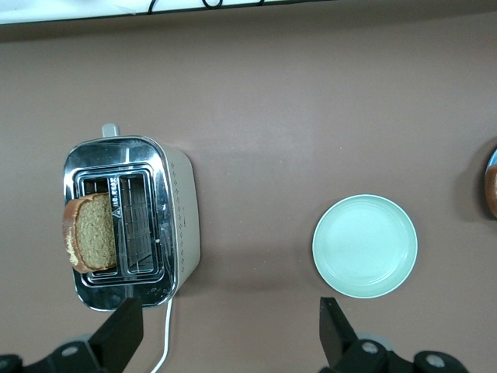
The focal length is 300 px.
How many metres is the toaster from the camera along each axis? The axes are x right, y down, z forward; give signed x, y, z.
(-0.147, -0.018, 0.418)
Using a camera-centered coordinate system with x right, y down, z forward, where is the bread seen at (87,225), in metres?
(-0.217, 0.048, 0.397)
